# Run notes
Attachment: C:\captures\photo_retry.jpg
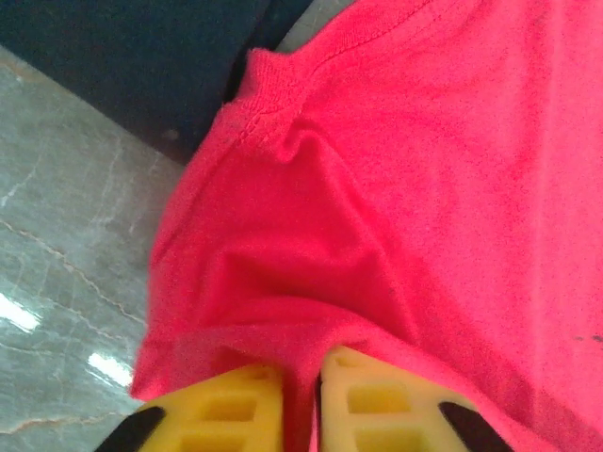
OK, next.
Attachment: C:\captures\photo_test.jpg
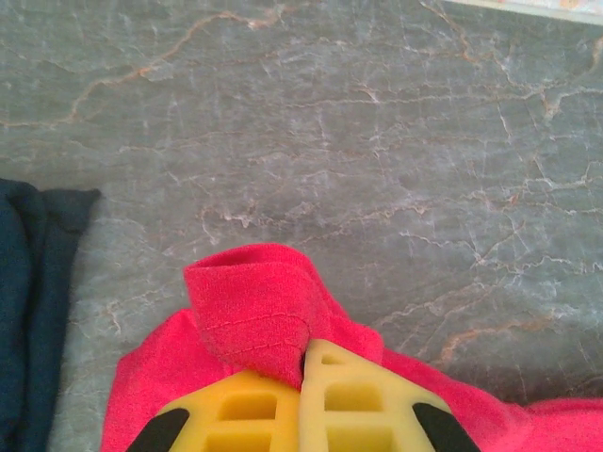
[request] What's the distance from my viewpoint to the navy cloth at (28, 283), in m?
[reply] 0.22 m.
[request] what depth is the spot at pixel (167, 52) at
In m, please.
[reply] 0.29 m.
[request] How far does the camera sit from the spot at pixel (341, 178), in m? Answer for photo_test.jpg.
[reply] 0.27 m.
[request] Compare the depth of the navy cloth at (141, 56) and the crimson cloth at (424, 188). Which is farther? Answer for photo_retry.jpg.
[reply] The crimson cloth.
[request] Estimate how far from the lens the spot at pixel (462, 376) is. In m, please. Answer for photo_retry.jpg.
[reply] 0.19 m.
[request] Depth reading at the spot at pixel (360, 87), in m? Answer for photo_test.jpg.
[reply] 0.29 m.
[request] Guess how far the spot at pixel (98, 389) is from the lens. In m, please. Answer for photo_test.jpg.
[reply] 0.24 m.
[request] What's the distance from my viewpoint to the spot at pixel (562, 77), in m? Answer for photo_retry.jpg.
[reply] 0.18 m.
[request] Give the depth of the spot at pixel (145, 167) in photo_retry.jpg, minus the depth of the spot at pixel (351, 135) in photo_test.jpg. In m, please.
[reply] -0.15 m.
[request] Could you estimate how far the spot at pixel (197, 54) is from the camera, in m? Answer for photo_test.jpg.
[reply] 0.29 m.
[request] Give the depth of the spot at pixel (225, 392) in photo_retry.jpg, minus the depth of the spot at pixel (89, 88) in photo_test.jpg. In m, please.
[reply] -0.22 m.
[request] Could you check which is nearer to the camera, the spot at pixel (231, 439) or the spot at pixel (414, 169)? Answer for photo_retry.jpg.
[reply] The spot at pixel (231, 439).
